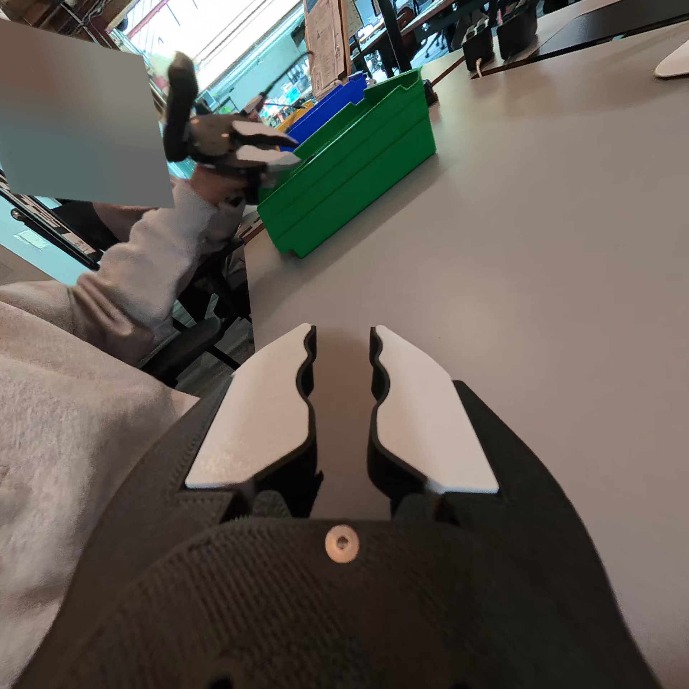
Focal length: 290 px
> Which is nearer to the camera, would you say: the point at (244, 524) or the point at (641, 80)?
The point at (244, 524)
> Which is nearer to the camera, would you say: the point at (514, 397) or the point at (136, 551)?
The point at (136, 551)
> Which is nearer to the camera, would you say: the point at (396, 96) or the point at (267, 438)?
The point at (267, 438)
